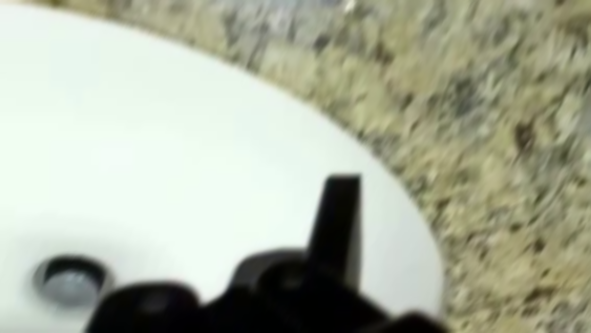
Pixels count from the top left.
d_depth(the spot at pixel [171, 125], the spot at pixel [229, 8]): 6.7 cm
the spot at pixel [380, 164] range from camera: 35.7 cm
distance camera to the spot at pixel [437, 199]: 36.9 cm
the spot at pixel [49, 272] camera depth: 58.9 cm
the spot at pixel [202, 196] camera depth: 44.0 cm
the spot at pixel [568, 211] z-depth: 37.6 cm
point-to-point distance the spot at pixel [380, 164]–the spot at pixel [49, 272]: 32.0 cm
